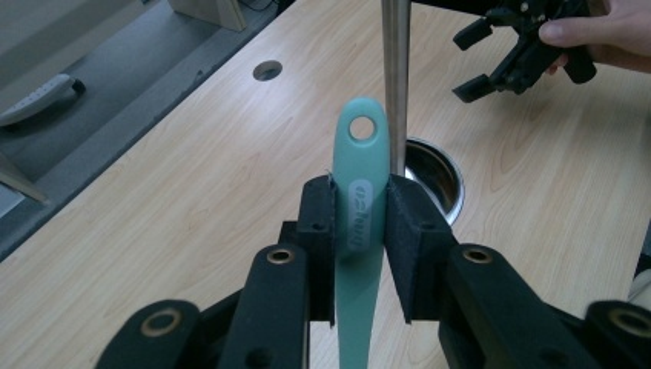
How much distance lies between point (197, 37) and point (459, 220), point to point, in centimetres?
Straight line: 175.4cm.
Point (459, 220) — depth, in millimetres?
Depth: 350mm.
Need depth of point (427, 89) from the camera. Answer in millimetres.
Depth: 457mm.
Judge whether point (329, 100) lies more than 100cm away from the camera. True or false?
false
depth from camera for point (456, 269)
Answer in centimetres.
Depth: 6.7cm.
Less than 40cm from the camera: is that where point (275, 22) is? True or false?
false
